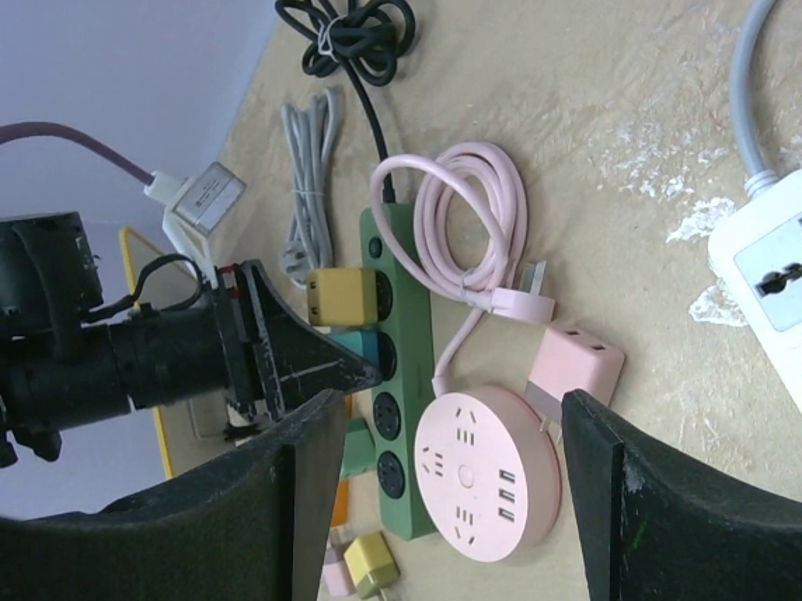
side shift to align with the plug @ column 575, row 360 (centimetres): right: 6.1
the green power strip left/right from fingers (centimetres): left: 3.8
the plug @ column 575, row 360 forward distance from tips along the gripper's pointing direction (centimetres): 8.7
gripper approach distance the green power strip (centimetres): 13.7
